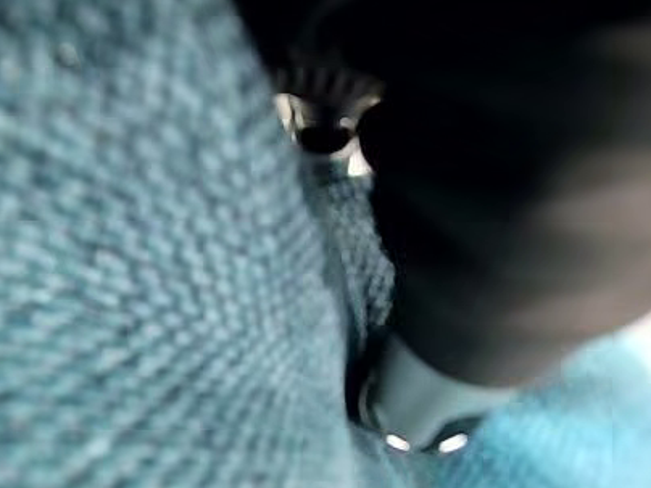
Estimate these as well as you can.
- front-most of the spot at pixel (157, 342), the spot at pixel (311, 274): the spot at pixel (157, 342)
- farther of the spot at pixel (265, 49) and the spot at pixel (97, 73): the spot at pixel (265, 49)
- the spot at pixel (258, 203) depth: 6 centimeters
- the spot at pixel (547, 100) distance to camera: 5 centimeters
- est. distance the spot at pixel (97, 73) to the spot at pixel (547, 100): 4 centimeters
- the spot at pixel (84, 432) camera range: 4 centimeters
